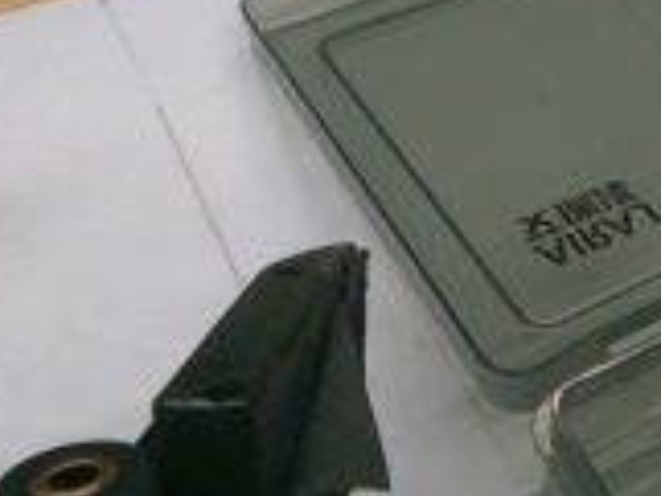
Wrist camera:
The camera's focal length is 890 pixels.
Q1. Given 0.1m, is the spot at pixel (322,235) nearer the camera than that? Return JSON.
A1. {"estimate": false}

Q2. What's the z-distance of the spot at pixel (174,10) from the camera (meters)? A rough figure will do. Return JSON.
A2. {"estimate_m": 0.25}

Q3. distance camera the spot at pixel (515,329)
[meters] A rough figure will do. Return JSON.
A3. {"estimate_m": 0.18}

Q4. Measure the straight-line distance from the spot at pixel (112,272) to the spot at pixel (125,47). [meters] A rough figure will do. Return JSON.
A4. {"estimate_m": 0.07}

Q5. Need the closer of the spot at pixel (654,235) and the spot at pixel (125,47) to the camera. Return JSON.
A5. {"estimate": "spot at pixel (654,235)"}

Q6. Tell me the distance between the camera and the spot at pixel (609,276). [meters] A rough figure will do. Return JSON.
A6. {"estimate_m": 0.18}

